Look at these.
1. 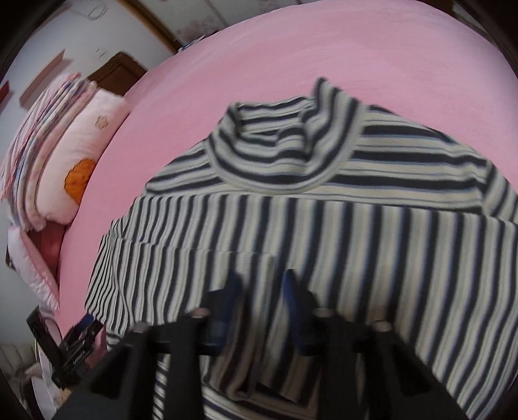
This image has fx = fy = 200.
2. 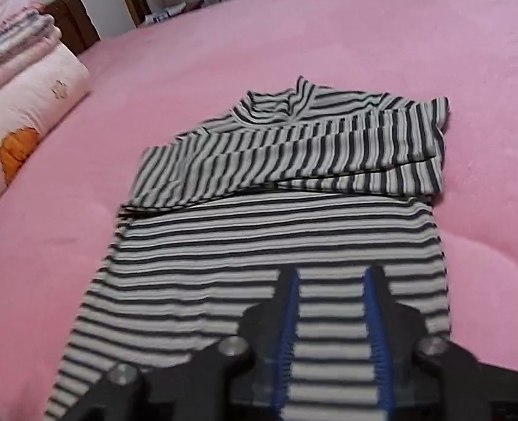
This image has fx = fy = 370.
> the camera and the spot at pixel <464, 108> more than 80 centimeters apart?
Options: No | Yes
No
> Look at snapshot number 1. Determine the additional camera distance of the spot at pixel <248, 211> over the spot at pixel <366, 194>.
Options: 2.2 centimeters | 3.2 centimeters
3.2 centimeters
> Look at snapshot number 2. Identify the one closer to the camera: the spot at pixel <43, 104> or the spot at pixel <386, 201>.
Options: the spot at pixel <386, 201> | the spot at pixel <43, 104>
the spot at pixel <386, 201>
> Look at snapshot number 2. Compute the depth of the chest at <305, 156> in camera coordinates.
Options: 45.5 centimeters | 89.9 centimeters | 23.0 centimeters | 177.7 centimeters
45.5 centimeters
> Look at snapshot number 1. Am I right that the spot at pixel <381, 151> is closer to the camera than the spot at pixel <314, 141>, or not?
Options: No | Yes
Yes
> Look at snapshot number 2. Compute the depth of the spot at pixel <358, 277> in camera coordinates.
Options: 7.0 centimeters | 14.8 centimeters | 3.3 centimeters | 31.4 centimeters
31.4 centimeters
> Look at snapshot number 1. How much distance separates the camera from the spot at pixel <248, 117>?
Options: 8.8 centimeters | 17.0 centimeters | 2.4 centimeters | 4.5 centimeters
17.0 centimeters
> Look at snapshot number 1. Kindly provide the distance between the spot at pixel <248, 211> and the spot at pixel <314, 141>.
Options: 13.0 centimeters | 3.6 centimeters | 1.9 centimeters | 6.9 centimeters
6.9 centimeters
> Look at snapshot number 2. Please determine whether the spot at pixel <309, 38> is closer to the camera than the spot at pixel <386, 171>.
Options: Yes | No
No
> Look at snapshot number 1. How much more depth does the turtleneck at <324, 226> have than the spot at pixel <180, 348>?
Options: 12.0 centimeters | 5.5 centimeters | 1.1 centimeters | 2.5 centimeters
5.5 centimeters
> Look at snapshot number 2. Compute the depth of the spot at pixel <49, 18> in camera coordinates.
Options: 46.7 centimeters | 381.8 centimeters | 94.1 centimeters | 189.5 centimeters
94.1 centimeters
